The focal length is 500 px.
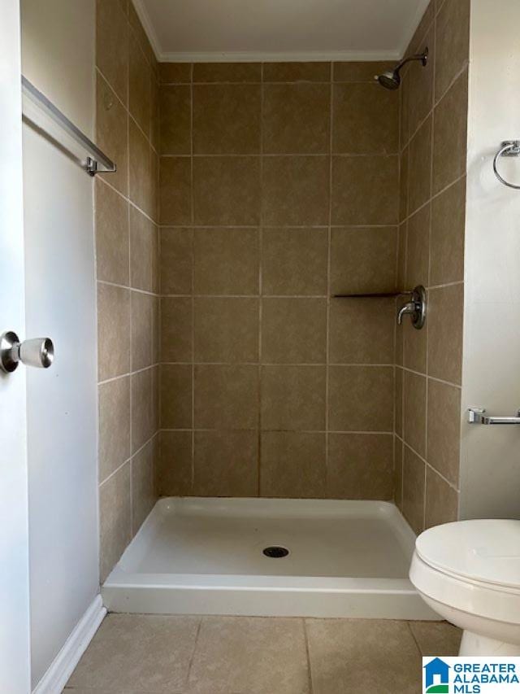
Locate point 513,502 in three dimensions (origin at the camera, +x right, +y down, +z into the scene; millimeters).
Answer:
(796, 488, 1563)

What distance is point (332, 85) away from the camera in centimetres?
240

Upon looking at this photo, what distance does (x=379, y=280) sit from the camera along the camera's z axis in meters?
2.43

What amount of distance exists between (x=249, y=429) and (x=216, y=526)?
482 mm

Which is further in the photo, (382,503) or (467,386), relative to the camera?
(382,503)

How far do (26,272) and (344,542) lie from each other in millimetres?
1735

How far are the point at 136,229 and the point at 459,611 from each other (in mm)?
1715

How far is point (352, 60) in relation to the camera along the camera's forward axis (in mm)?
2389

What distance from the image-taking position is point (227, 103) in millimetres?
2422

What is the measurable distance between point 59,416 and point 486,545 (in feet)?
3.80

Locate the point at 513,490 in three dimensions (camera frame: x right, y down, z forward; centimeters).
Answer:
(80, 45, 156)

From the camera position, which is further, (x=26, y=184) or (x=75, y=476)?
(x=75, y=476)

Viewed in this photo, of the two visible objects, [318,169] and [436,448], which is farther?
[318,169]

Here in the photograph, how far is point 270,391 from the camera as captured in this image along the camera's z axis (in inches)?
97.8

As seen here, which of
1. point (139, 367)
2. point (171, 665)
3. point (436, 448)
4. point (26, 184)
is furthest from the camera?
point (139, 367)

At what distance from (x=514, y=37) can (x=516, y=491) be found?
139cm

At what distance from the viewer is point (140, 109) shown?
6.85 feet

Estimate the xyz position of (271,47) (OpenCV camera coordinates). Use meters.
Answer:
(0.06, -1.40, 2.33)

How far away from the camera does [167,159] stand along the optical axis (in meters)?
2.45

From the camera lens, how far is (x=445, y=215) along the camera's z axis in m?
1.73

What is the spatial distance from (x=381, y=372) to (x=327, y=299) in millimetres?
445

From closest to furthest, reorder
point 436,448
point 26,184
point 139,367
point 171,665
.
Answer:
point 26,184
point 171,665
point 436,448
point 139,367

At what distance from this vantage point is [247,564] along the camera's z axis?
199cm
